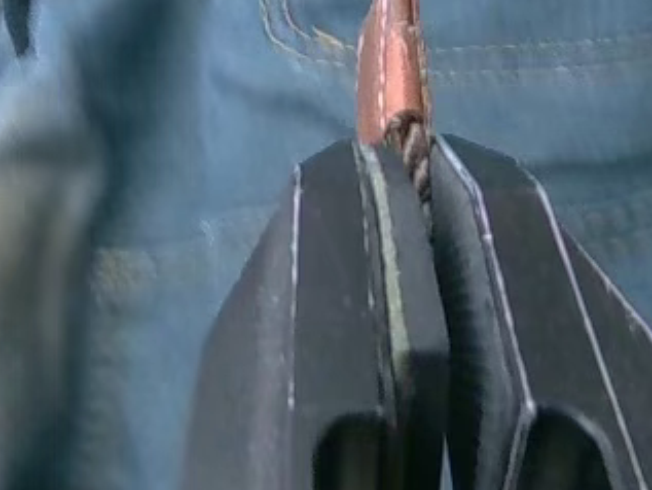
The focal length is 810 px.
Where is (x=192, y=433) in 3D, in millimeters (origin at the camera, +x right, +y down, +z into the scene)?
(-10, 14, 66)

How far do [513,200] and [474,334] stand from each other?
0.54 inches

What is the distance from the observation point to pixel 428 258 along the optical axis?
0.231 ft

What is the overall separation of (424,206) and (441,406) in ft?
0.08

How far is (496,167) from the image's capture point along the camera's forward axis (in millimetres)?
79

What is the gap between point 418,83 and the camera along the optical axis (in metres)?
0.10

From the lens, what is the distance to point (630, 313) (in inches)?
2.65

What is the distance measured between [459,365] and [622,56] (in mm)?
105

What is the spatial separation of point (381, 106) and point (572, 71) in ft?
0.24

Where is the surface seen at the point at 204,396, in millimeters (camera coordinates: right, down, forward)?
(-10, 12, 67)

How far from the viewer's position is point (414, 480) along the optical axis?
2.64 inches

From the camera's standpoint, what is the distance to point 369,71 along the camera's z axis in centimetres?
10.3

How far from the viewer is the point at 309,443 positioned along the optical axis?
5.7 cm

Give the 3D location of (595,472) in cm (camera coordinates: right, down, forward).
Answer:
(1.9, 1.6, 5.8)

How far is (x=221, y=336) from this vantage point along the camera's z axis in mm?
71

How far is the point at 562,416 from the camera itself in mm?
59

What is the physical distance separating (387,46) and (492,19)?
6.9cm
